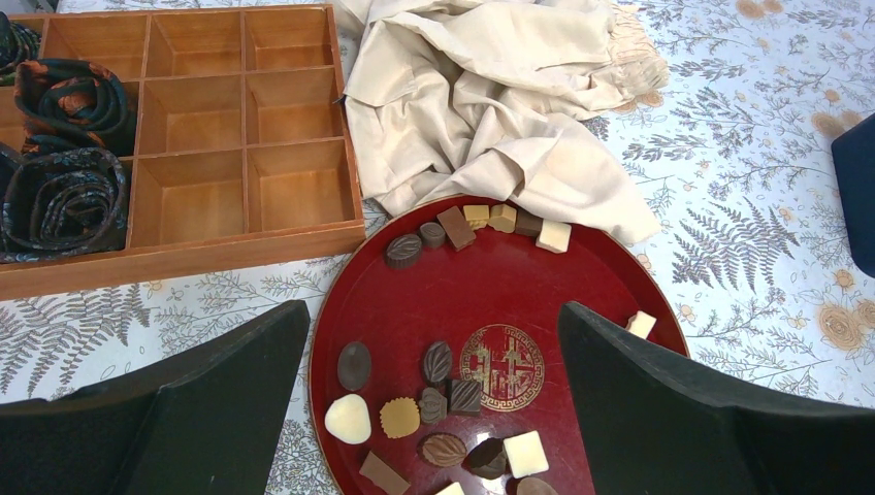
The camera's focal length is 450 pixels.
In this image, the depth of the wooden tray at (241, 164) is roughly 15.2 inches.
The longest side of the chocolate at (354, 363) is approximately 1.4 inches.
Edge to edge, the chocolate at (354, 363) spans 1.0 inches.
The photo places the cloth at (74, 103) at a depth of 13.3 inches.
